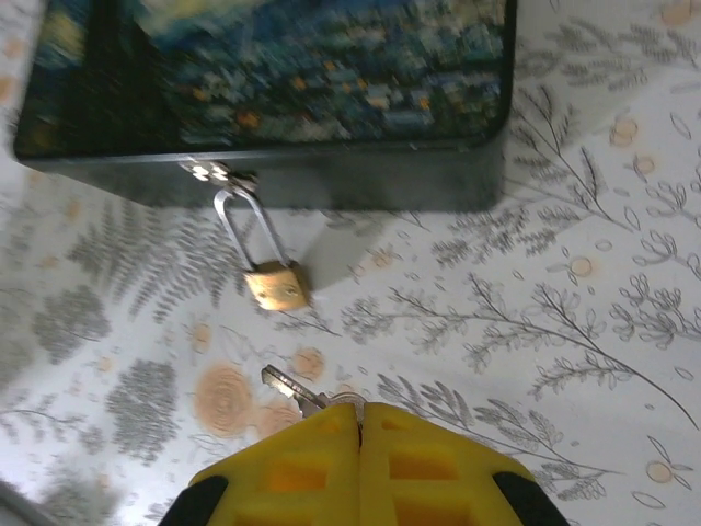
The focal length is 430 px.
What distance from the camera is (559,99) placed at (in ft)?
0.700

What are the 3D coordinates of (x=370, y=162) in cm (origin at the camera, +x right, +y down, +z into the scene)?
(0.6, -3.7, 15.8)

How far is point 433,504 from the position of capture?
58 millimetres

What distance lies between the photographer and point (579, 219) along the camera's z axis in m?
0.201

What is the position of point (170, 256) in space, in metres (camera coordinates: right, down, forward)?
(-0.120, -0.004, 0.279)

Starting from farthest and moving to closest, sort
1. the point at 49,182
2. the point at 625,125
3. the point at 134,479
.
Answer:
1. the point at 49,182
2. the point at 134,479
3. the point at 625,125

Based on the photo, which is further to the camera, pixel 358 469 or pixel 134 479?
pixel 134 479

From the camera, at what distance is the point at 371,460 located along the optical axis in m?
0.067

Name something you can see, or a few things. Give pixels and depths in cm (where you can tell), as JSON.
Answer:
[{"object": "clasp", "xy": [208, 171], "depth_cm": 18.5}, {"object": "key", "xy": [291, 386]}]

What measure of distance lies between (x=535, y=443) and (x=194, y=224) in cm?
23.0

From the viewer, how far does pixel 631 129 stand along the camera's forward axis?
200 mm

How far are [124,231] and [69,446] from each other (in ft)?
0.482

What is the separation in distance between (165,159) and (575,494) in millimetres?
227

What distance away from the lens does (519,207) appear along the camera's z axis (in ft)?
0.692

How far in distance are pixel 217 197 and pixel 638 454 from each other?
0.217 metres

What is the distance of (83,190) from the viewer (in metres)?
0.317

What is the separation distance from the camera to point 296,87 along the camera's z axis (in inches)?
6.41

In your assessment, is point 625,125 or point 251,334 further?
point 251,334
